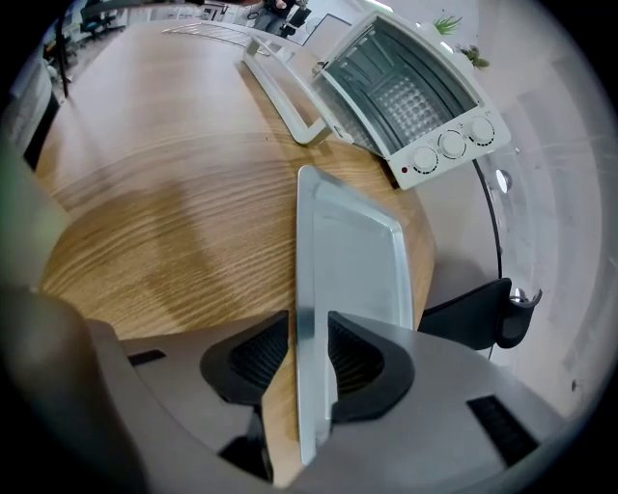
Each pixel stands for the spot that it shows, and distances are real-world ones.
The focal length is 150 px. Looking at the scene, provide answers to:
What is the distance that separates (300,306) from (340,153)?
22.4 cm

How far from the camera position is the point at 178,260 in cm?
7.5

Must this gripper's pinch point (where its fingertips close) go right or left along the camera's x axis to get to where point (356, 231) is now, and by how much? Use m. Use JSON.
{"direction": "right", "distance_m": 0.062}

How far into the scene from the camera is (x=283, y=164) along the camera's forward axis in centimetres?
14.1

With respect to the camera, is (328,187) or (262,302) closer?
(262,302)

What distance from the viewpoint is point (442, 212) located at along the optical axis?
1.398ft

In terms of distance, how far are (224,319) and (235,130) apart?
0.556ft

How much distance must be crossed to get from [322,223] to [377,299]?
11.3cm

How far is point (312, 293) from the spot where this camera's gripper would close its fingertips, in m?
0.021

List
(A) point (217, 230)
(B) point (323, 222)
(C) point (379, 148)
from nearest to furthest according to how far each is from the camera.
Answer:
(A) point (217, 230), (B) point (323, 222), (C) point (379, 148)

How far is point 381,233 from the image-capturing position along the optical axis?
7.70 inches

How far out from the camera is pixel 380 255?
183 mm

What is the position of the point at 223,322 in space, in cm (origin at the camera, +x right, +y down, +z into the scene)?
(-5.8, 5.5, 8.3)

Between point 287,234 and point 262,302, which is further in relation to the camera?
point 287,234

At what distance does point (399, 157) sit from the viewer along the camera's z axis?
0.832ft

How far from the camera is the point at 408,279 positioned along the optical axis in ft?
0.641

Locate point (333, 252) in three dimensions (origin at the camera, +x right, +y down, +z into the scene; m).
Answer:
(0.024, 0.010, 0.144)

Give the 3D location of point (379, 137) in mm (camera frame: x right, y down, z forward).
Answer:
(158, -238, 271)

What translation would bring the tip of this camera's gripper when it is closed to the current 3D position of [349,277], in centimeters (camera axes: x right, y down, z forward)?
(4.9, -1.6, 4.1)

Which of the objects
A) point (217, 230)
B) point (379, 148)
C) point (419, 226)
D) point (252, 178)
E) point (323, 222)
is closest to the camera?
point (217, 230)

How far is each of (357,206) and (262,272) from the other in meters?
0.131

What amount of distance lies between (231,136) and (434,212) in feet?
2.118

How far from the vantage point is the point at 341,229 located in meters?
0.154

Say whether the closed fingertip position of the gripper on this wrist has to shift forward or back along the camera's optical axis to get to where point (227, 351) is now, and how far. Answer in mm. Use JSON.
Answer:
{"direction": "back", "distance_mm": 59}

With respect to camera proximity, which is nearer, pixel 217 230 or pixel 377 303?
pixel 217 230

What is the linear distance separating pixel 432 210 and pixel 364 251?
0.513 metres

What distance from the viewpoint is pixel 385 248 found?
7.62 inches
